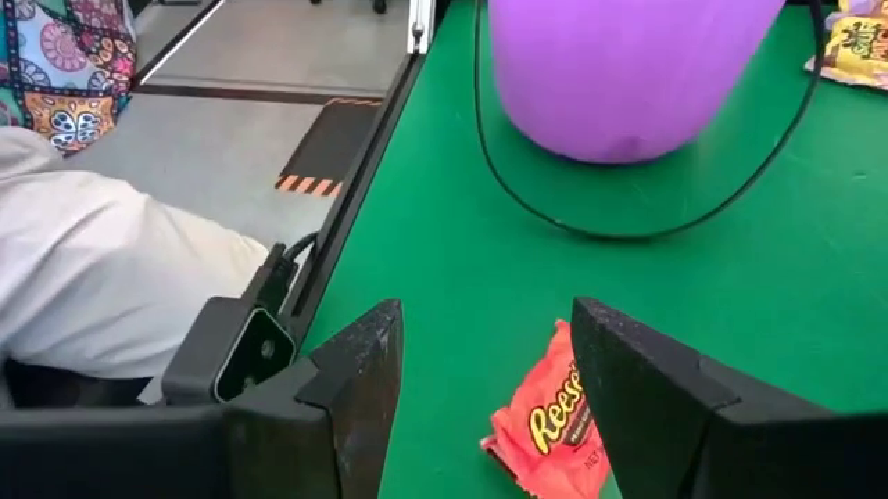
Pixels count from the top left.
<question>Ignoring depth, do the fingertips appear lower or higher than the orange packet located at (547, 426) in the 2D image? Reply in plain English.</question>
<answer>The fingertips are higher in the 2D image.</answer>
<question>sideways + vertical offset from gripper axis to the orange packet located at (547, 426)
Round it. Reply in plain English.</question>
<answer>It's 3 cm right and 8 cm down.</answer>
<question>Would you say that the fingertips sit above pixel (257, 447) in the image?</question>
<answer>Yes.</answer>
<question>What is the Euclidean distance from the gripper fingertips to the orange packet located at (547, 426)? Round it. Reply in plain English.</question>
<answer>That's about 10 cm.</answer>
